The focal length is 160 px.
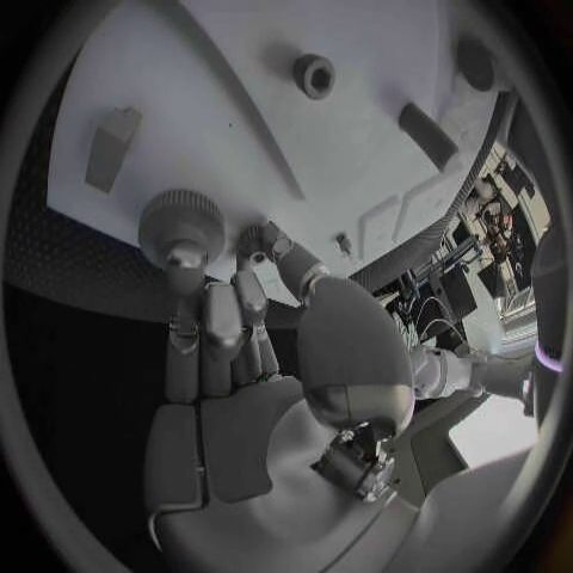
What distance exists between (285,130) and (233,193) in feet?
0.154

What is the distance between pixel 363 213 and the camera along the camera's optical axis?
154mm

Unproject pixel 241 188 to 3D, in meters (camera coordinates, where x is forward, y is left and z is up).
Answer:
(0.092, 0.025, 0.049)

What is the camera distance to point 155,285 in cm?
13.6

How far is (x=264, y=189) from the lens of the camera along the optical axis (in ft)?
0.323

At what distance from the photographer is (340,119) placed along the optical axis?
0.202ft

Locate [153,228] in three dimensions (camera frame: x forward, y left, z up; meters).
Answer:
(0.075, 0.077, 0.028)

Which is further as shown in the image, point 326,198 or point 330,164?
point 326,198

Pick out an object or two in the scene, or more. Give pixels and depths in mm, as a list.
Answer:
- grey toothed gear (180, 226): 80 mm

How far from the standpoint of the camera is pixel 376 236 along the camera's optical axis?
195mm

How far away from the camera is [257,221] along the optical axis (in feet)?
0.393

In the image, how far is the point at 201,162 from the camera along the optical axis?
69mm

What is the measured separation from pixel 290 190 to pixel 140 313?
216 mm

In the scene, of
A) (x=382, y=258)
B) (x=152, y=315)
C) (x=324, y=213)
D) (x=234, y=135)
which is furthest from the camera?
(x=382, y=258)

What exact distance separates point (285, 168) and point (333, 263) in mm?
164

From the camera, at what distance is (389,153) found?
8.5 cm

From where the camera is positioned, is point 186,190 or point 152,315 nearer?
point 186,190

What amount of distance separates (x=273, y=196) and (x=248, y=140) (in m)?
0.039
